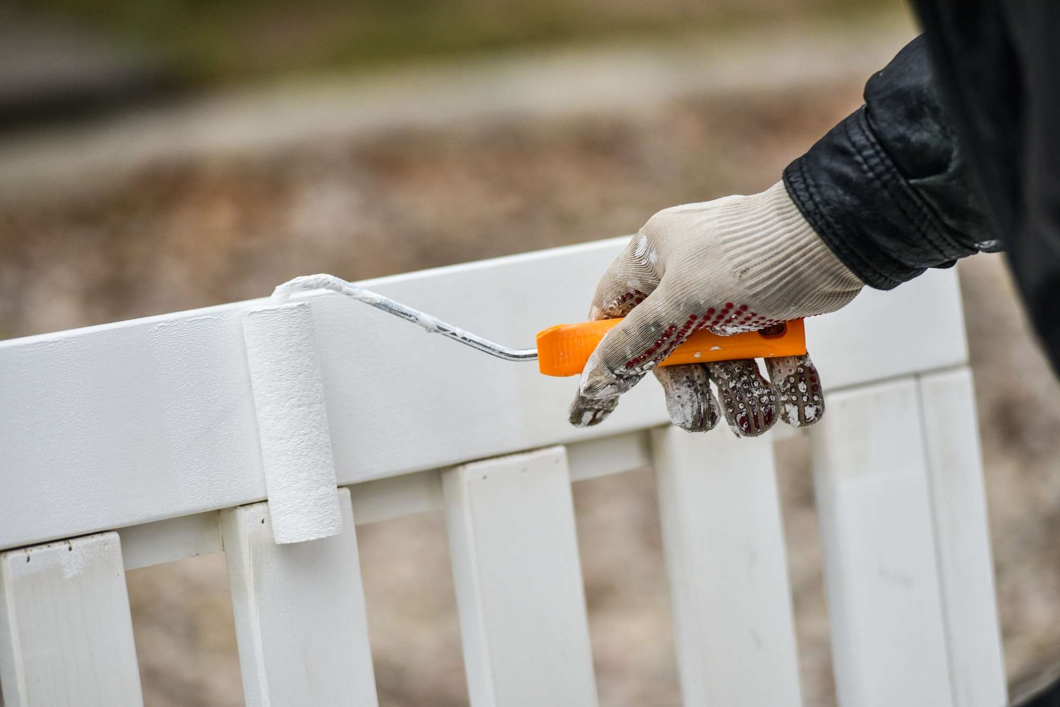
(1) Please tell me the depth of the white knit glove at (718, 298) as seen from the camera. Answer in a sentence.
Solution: In camera coordinates, the white knit glove at (718, 298) has a depth of 55.3 centimetres.
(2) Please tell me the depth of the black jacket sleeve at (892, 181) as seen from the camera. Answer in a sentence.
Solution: In camera coordinates, the black jacket sleeve at (892, 181) has a depth of 52.4 centimetres.
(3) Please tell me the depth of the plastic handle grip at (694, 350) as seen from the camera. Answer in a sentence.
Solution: In camera coordinates, the plastic handle grip at (694, 350) has a depth of 58.2 centimetres.
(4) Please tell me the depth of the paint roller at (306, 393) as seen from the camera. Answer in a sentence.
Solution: In camera coordinates, the paint roller at (306, 393) has a depth of 53.8 centimetres.
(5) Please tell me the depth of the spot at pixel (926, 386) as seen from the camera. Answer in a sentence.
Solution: In camera coordinates, the spot at pixel (926, 386) has a depth of 66.6 centimetres.
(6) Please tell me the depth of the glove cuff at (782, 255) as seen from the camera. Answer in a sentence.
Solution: In camera coordinates, the glove cuff at (782, 255) has a depth of 54.9 centimetres.
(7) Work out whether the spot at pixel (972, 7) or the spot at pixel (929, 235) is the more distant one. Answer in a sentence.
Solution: Between the spot at pixel (972, 7) and the spot at pixel (929, 235), the object deeper in the scene is the spot at pixel (929, 235).
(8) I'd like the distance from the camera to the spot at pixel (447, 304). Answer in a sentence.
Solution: The distance from the camera to the spot at pixel (447, 304) is 58.5 centimetres.
